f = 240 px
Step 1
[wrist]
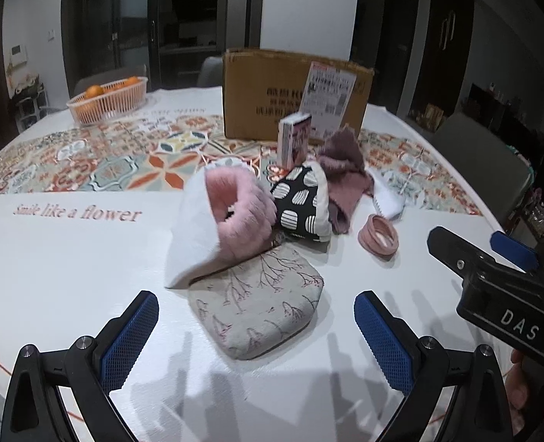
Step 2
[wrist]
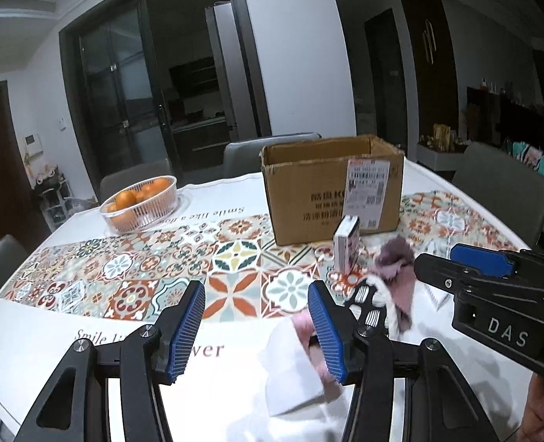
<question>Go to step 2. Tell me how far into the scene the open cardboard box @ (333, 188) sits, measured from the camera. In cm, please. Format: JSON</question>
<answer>{"result_cm": 36}</answer>
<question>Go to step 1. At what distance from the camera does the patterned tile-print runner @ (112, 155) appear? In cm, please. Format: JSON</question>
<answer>{"result_cm": 33}</answer>
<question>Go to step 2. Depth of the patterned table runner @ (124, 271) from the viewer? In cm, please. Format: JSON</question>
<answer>{"result_cm": 41}</answer>
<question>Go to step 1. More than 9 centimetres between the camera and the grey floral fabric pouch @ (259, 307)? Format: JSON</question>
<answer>{"result": true}</answer>
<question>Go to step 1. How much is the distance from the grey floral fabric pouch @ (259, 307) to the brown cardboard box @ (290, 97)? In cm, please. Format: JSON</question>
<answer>{"result_cm": 31}</answer>
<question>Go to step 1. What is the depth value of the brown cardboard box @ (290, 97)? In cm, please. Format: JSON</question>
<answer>{"result_cm": 33}</answer>
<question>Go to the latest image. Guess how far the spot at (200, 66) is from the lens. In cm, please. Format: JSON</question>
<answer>{"result_cm": 292}</answer>
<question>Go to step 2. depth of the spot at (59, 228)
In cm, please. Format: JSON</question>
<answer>{"result_cm": 71}</answer>
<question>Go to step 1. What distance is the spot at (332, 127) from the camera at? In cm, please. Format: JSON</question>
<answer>{"result_cm": 37}</answer>
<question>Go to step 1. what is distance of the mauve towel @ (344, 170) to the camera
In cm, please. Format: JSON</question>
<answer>{"result_cm": 28}</answer>
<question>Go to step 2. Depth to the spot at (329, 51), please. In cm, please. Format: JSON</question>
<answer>{"result_cm": 122}</answer>
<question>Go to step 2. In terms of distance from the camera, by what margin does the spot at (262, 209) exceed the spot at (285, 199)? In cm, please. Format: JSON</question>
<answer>{"result_cm": 19}</answer>
